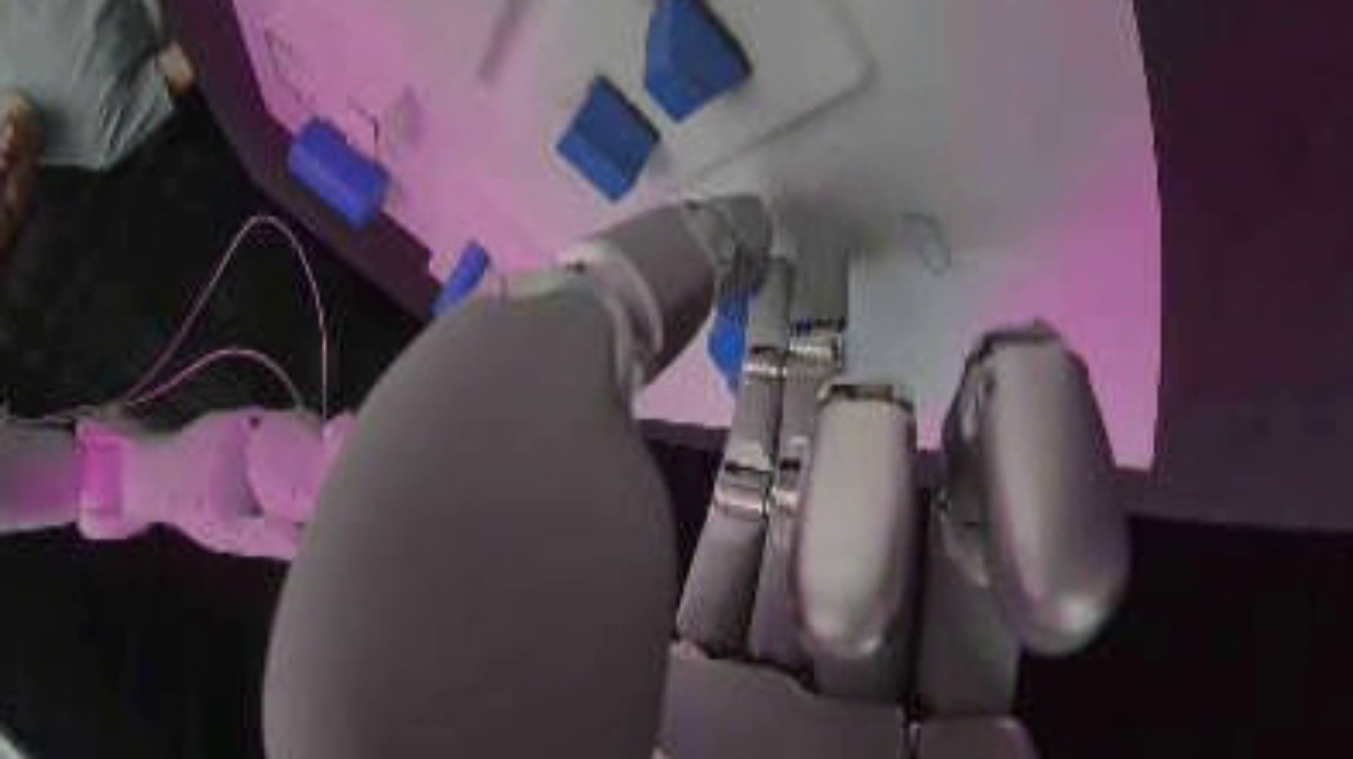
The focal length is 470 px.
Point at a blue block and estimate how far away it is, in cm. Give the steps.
Pixel: (691, 60)
Opposite edges: (652, 17), (715, 94)
Apparent span = √((715 − 652)² + (94 − 17)²) = 99 px
Physical span ≈ 1.8 cm
Distance from the camera = focal length × physical span / apparent span = 470 × 1.8 / 99 = 8.5 cm
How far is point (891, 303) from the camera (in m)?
0.141
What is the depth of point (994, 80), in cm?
7.1
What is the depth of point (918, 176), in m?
0.100
